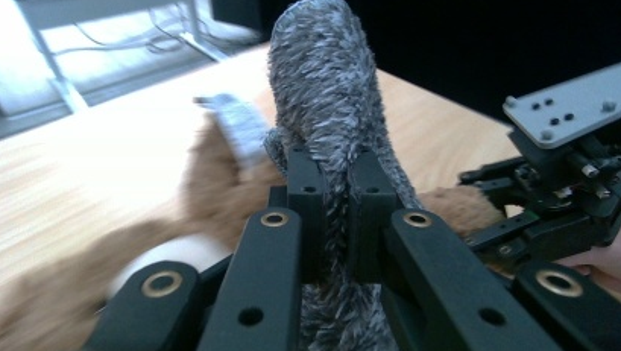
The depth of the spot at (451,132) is 42.5 centimeters.
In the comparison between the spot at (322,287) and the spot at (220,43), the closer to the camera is the spot at (322,287).
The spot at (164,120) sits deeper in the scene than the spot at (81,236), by 12.7 centimeters.
